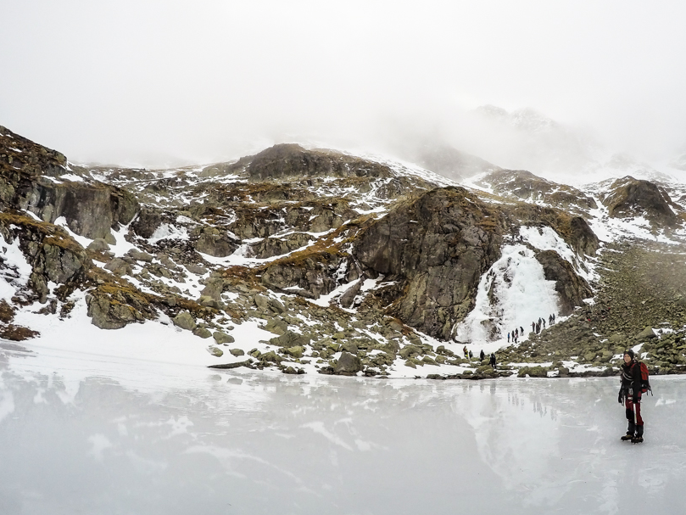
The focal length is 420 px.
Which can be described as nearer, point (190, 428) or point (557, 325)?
point (190, 428)

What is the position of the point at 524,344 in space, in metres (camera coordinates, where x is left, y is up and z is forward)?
(-13.99, -6.63, 32.19)

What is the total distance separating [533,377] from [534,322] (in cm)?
1313

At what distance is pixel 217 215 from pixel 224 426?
5577 centimetres

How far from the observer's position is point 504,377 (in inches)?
956

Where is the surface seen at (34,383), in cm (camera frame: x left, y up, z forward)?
(964, -391, 1382)

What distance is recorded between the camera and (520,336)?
34.0m

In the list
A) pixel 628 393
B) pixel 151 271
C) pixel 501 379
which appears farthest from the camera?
pixel 151 271

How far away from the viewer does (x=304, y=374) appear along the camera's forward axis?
23.1 metres

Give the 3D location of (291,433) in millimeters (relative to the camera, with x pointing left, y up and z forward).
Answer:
(1137, -3930, 9658)

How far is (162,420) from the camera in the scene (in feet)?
33.9

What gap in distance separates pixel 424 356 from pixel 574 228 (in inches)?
1386

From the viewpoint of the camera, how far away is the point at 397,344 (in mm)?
31368

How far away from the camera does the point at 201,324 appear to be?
2920 cm

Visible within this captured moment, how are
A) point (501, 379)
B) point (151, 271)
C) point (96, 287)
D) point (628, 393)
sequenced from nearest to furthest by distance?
point (628, 393) → point (501, 379) → point (96, 287) → point (151, 271)

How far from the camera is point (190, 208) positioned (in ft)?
229

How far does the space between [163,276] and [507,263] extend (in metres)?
31.2

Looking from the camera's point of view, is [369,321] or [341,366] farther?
[369,321]

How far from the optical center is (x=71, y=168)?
5096 cm

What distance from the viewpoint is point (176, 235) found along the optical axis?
5056 cm

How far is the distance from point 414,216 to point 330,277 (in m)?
11.6

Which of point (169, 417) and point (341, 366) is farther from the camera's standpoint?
point (341, 366)

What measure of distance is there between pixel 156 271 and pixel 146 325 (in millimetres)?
10395
